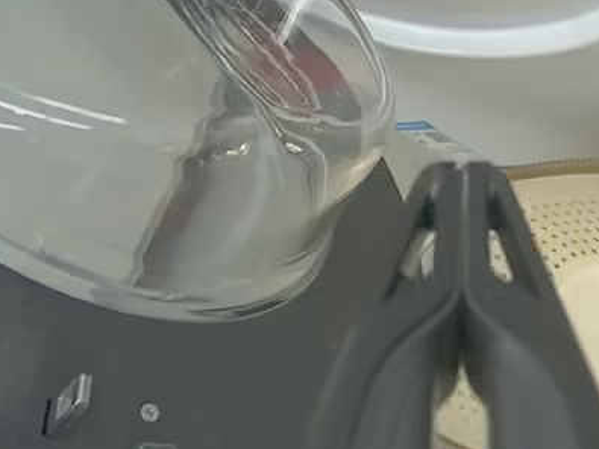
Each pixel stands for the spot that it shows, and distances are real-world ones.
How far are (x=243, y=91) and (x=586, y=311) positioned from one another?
1.284ft

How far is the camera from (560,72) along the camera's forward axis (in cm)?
50.1

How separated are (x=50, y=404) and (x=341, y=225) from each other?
178 mm

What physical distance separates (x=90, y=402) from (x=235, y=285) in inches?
3.08

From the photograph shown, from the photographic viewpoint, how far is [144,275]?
0.291 meters

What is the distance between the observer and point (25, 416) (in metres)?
0.240

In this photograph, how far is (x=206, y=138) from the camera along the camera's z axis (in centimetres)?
30.6

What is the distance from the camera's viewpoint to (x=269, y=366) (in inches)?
12.37

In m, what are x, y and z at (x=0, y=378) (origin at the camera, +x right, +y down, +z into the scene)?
(-0.085, 0.043, 0.242)

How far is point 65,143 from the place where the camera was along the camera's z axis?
0.278 metres

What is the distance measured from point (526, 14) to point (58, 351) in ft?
1.164

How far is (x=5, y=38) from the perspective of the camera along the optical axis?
0.279 meters

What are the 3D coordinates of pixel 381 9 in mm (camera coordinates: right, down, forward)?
(58, -159, 542)

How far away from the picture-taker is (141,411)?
267 mm

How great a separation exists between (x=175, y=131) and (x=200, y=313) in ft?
0.230

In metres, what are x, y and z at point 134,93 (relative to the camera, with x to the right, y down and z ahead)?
(-0.063, -0.051, 0.297)

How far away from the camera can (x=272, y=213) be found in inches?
12.74

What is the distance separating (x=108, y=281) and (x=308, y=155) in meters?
0.096
